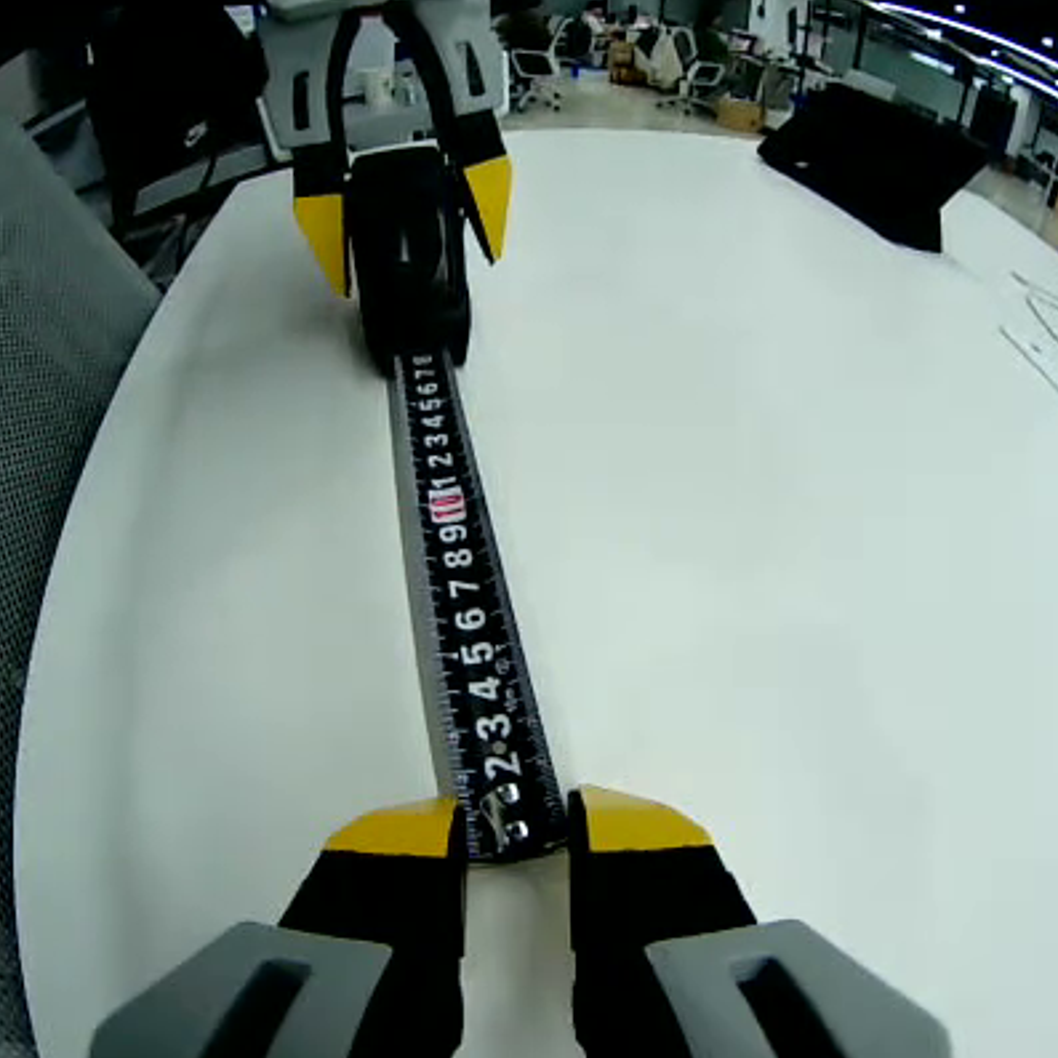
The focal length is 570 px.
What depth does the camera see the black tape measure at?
13.7 cm.
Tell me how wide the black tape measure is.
2.6 cm.
